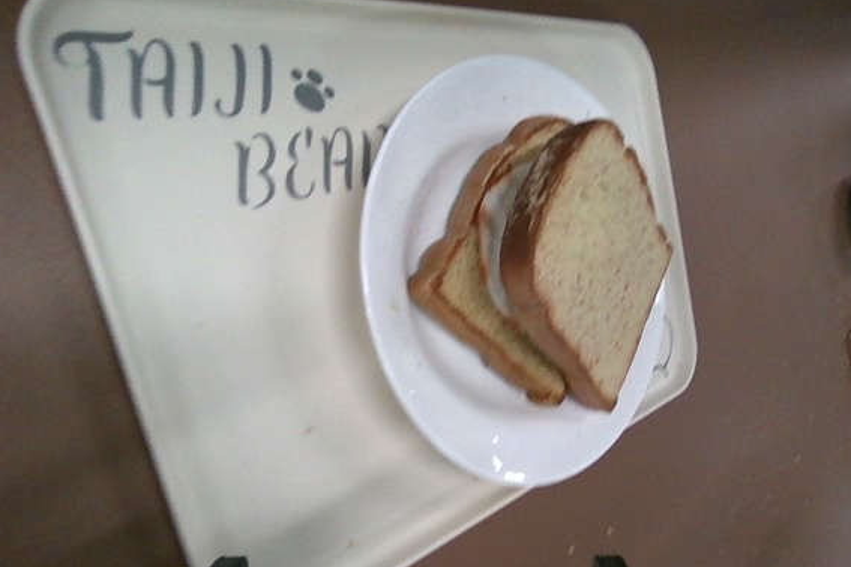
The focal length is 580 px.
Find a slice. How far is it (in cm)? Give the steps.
Pixel: (586, 248)
Opposite edges: (546, 353), (624, 144)
Apparent span = √((624 − 546)² + (353 − 144)²) = 223 px
Actual span ≈ 11.0 cm
Depth = focal length × actual span ÷ apparent span = 580 × 11.0 ÷ 223 = 28.6 cm
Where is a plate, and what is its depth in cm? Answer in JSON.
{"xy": [479, 420], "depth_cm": 30.6}
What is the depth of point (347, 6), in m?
0.273
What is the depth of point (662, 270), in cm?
34.3
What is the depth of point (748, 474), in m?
0.535
